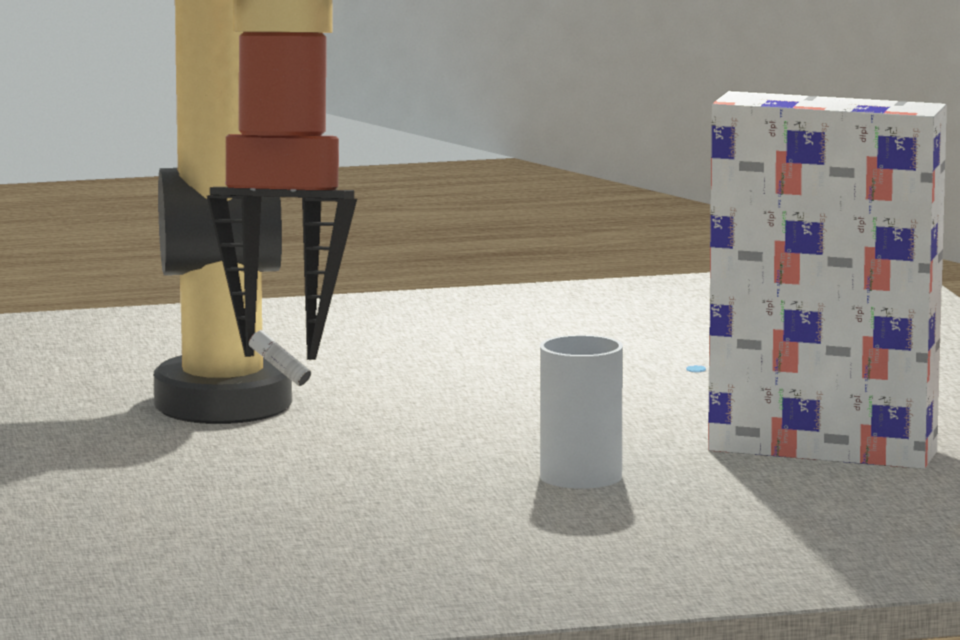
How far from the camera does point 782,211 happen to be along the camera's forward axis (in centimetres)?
312.8

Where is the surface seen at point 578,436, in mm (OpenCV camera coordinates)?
(79, 93, 3086)

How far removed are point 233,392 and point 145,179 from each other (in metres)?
4.415

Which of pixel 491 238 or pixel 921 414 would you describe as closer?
pixel 921 414

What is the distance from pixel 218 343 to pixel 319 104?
23.03 inches

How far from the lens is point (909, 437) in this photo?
10.307 feet

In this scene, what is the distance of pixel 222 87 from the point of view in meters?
3.216

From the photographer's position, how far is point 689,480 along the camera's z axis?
311.7 cm

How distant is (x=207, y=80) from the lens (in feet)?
10.544

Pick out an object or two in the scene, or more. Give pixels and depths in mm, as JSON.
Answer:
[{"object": "battery", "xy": [280, 358], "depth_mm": 2755}]

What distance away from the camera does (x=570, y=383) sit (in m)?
3.076

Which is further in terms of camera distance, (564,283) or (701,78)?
(701,78)

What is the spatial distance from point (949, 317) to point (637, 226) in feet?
11.905

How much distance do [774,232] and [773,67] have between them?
4.124 metres

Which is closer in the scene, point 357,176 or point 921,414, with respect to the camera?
point 921,414

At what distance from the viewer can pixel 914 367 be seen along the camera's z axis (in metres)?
3.126

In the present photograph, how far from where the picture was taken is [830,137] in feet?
10.172

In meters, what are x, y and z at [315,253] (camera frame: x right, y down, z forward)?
(-0.117, -0.047, 2.748)
